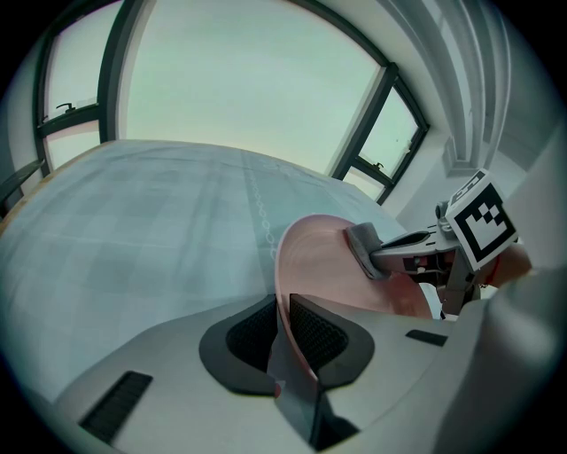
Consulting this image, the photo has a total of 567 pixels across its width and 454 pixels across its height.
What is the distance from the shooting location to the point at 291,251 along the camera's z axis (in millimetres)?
148

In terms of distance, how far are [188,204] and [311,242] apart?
0.586ft

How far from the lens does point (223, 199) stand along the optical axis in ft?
0.664

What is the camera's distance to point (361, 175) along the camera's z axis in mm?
1102

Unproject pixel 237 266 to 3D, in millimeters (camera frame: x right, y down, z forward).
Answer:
(-47, 40, 129)

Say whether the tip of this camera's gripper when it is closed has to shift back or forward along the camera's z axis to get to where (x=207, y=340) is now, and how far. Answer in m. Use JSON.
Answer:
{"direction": "back", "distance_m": 0.065}

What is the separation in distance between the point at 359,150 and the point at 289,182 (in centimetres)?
88.8

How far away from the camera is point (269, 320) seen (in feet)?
0.287

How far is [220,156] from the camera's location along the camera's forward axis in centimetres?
36.0

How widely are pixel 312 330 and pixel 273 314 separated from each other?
0.033 m

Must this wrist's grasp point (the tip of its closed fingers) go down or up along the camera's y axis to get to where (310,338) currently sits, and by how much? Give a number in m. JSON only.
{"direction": "down", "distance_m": 0.020}

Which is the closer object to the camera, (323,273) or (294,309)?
(294,309)

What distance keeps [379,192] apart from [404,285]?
158.7 cm

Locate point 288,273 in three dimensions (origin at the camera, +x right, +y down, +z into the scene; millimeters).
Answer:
(4, 48, 135)

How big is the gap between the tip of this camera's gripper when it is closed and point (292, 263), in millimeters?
35

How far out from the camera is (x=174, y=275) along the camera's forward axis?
95 millimetres

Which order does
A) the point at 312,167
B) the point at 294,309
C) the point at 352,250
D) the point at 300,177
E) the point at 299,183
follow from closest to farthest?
the point at 294,309 → the point at 352,250 → the point at 299,183 → the point at 300,177 → the point at 312,167

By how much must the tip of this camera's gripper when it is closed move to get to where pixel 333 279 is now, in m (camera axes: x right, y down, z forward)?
(0.052, 0.010, 0.042)

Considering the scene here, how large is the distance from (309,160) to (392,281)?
0.944m

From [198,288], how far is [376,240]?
245mm

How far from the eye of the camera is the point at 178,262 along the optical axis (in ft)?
0.345

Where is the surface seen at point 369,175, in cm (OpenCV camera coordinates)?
(81.8, -50.0, 110.5)

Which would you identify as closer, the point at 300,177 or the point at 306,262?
the point at 306,262

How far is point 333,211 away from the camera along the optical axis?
0.329 meters

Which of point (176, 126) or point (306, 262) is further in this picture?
point (176, 126)

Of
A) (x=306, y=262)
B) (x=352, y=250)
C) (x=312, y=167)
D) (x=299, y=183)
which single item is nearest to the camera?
(x=306, y=262)

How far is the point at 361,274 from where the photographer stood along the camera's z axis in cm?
17.1
